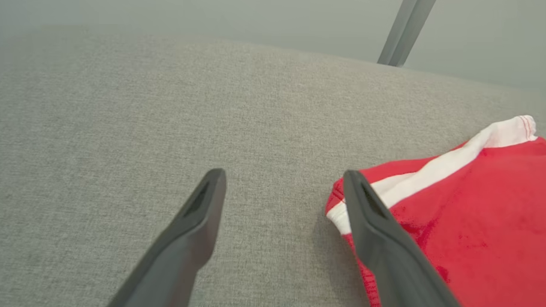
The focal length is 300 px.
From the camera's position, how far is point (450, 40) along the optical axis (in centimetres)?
69.9

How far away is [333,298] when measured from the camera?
169 millimetres

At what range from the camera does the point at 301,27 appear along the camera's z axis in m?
0.68

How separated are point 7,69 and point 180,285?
0.35m

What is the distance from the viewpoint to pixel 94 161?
20.9 cm

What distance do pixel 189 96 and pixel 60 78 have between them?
0.421ft

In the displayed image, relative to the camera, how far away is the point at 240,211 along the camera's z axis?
0.20 m

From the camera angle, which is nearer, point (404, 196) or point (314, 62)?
point (404, 196)

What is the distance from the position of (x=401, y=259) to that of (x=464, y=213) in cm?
15.4

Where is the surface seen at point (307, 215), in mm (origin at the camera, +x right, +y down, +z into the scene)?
(24, 43, 203)

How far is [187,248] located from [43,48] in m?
0.37

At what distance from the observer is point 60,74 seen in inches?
11.18

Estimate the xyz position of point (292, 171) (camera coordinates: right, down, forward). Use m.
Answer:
(0.016, 0.014, 0.229)

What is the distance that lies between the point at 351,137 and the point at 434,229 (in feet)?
0.37

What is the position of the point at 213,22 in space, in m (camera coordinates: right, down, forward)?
(-0.136, -0.298, 0.673)

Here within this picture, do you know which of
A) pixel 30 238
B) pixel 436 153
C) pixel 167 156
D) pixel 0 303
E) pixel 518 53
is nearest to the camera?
pixel 0 303

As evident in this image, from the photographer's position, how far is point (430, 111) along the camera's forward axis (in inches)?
12.92

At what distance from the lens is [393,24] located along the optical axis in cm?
67.5

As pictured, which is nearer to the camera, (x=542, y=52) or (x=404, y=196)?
(x=404, y=196)

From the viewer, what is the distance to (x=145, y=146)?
226 millimetres

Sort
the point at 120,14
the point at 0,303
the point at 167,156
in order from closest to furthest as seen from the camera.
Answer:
the point at 0,303 < the point at 167,156 < the point at 120,14

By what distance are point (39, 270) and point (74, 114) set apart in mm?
136

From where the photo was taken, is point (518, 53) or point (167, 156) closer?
point (167, 156)
